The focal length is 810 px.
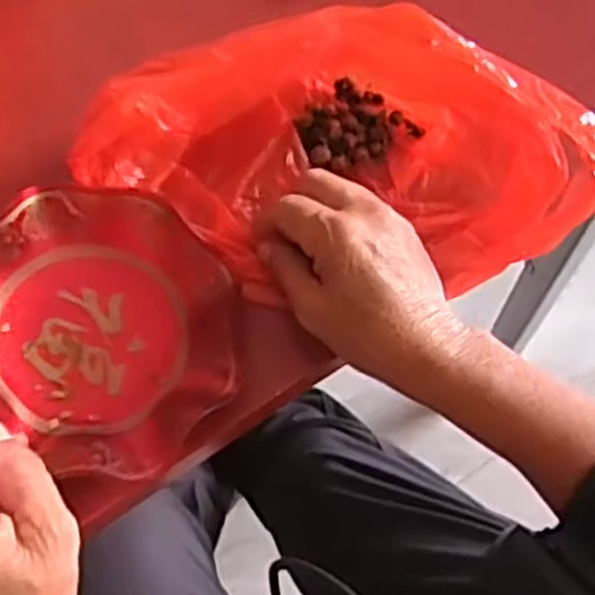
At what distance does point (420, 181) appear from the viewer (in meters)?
0.439

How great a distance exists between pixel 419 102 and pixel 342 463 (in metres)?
0.272

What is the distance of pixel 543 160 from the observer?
42.2cm

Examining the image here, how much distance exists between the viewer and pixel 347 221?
36.6 centimetres

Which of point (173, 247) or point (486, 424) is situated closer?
point (486, 424)

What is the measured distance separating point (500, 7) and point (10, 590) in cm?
43.2

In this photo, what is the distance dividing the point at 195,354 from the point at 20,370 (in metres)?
0.083

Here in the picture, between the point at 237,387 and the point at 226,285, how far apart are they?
0.053 metres

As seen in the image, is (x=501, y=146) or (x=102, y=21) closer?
(x=501, y=146)

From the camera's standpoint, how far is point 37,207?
39.6 centimetres

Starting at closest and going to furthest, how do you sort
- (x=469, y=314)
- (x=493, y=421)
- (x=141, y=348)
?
(x=493, y=421)
(x=141, y=348)
(x=469, y=314)

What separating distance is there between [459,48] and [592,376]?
0.637m

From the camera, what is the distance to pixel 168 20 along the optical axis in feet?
1.642

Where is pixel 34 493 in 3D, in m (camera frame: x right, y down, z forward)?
(-0.108, 0.080, 0.341)

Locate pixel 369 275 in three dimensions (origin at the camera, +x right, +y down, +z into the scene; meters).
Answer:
(0.032, -0.010, 0.363)

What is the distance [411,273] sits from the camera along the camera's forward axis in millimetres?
378

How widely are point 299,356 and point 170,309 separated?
2.74 inches

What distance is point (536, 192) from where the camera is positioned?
1.393 feet

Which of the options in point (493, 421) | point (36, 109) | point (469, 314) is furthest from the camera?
point (469, 314)

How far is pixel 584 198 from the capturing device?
1.345 ft

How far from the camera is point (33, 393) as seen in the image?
387 mm

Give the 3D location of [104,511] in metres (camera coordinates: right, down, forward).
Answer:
(-0.084, 0.092, 0.361)

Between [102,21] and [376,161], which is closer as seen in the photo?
[376,161]
